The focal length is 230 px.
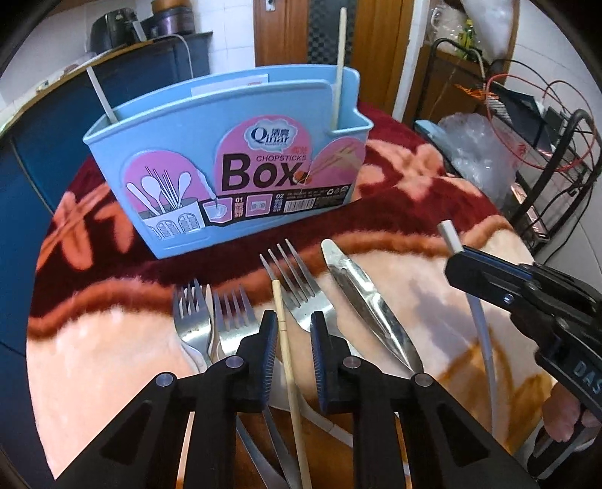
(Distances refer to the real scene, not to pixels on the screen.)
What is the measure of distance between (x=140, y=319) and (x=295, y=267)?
0.392ft

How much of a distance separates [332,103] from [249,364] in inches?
5.54

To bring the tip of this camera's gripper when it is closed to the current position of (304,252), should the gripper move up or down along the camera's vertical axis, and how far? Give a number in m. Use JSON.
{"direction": "up", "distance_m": 0.039}

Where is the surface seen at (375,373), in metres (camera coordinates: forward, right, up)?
(0.071, 0.028, -0.041)

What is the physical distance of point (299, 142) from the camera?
130 millimetres

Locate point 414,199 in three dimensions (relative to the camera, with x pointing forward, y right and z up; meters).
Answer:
(0.209, 0.120, 0.058)

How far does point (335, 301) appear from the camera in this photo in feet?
0.489

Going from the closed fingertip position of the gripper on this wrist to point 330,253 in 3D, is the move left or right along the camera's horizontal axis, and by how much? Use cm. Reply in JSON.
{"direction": "right", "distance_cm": 2.5}

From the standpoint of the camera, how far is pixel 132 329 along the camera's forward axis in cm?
13.0

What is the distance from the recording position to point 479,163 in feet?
1.026

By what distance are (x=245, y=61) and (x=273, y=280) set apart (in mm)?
1487

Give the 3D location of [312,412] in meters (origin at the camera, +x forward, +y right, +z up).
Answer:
(0.105, 0.009, -0.083)

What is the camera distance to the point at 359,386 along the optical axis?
67 mm

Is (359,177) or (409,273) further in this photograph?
(359,177)

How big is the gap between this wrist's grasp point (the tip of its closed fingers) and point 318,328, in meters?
0.029

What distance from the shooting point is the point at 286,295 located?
145mm

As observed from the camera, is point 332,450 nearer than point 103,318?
Yes

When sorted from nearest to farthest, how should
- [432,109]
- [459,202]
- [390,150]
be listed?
[459,202] → [390,150] → [432,109]

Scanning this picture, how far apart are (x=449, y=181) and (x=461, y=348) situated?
20.8 cm

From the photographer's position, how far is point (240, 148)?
119 mm

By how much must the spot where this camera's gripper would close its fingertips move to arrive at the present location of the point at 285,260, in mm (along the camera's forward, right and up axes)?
(34, -8, 33)

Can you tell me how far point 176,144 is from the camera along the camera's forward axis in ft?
0.332

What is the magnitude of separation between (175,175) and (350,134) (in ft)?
0.379

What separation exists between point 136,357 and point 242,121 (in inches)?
6.36

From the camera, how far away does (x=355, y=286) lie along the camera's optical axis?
0.505 ft

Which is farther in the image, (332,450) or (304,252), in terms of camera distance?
(304,252)

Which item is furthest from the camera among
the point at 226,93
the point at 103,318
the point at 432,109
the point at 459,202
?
the point at 432,109
